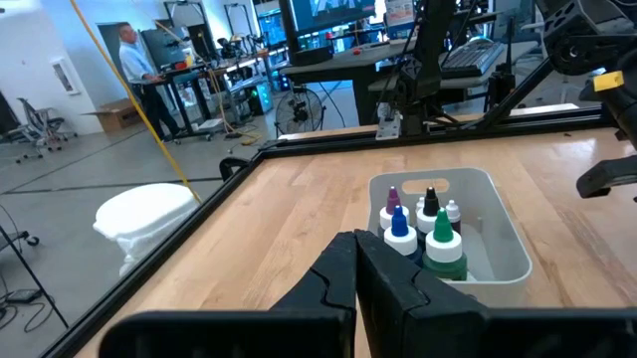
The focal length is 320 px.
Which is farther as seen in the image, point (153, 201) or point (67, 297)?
point (67, 297)

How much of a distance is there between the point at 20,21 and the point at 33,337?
5082mm

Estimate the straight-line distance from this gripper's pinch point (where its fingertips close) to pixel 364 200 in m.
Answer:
0.42

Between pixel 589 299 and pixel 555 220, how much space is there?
127 millimetres

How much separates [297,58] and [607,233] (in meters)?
1.12

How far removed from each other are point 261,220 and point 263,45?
477.5 cm

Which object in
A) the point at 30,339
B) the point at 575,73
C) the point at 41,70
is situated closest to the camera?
the point at 575,73

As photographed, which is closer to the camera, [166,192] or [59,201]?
[166,192]

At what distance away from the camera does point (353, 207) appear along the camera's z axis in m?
0.51

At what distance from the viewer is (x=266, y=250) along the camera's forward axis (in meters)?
0.46

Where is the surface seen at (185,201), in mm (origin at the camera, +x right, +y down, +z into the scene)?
(-521, 73, 1237)

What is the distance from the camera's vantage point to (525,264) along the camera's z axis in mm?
245

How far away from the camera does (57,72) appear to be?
486.0cm

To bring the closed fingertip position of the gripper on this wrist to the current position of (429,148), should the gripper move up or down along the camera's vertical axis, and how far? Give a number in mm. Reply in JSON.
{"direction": "up", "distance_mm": 89}

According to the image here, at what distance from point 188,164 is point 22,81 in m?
3.70

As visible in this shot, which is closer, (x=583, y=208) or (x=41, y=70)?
(x=583, y=208)

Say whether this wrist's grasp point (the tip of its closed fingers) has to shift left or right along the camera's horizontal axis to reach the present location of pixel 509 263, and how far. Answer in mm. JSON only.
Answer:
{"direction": "right", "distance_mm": 159}

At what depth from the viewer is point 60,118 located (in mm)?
5086

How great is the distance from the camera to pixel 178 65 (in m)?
3.97

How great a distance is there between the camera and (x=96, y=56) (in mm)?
5024

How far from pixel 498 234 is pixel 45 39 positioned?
6.41 m

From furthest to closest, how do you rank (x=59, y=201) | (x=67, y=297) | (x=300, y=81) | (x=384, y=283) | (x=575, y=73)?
(x=59, y=201) → (x=67, y=297) → (x=300, y=81) → (x=575, y=73) → (x=384, y=283)

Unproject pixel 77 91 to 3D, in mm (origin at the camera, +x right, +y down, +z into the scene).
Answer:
(-3831, -1423, 5009)

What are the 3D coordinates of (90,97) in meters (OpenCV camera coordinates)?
(-3.652, -1.338, 5.044)

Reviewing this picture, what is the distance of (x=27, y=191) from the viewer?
12.227ft

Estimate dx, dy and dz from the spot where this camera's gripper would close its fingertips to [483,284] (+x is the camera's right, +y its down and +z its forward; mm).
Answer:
(107, 55, 122)

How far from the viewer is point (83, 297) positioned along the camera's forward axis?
176.4cm
